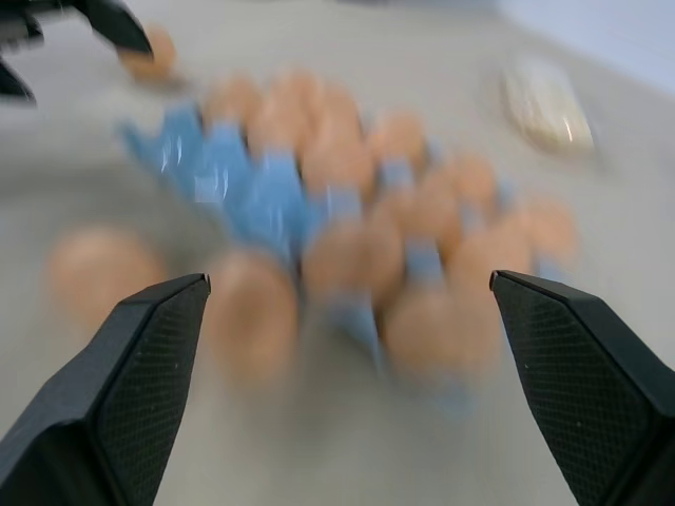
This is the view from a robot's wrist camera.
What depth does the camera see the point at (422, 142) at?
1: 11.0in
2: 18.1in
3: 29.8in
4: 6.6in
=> 1
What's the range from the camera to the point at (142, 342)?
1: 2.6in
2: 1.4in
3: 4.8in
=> 1
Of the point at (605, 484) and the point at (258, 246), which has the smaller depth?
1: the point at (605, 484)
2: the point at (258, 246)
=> 1
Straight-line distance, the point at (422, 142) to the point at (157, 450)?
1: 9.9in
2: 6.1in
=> 1
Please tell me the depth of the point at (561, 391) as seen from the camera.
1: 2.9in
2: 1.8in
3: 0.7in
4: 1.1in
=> 1
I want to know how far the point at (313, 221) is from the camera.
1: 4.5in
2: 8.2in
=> 2
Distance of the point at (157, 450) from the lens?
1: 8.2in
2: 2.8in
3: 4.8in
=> 2
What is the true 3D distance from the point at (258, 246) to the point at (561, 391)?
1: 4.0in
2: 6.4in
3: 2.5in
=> 2
